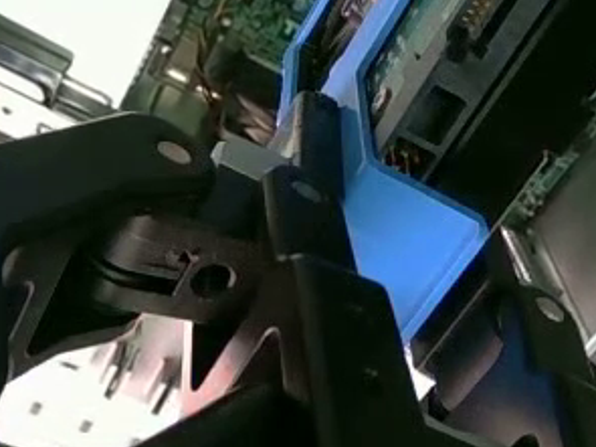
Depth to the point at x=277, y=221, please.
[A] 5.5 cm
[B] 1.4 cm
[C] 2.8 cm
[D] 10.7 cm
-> [D]
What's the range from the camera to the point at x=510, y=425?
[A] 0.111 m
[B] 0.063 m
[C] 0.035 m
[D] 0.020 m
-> [A]
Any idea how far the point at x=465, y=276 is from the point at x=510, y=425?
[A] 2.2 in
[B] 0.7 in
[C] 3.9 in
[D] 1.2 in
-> [D]
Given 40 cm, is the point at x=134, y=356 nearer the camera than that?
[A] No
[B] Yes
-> [A]
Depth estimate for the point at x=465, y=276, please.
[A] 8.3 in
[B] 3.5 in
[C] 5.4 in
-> [C]
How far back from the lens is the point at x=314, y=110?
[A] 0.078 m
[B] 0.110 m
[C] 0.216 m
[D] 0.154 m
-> [D]
